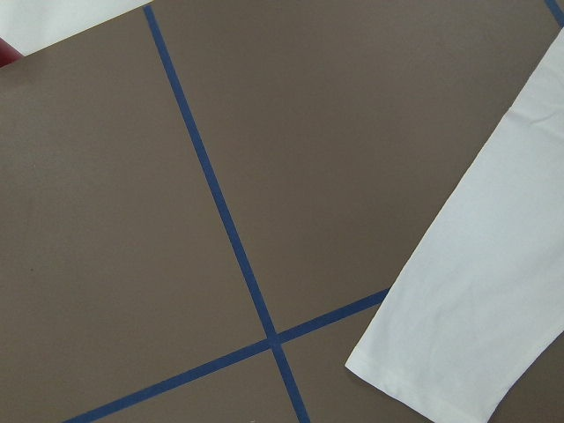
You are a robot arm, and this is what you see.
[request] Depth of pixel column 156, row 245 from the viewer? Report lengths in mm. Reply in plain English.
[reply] Around 414 millimetres.
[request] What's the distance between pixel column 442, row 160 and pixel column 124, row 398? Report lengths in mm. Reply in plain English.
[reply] Somewhere around 385 millimetres.
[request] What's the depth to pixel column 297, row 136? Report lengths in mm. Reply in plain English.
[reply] Somewhere near 423 millimetres.
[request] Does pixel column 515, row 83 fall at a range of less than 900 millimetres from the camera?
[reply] Yes.
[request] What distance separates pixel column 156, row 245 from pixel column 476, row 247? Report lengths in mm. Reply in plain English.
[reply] Straight line: 312 millimetres.
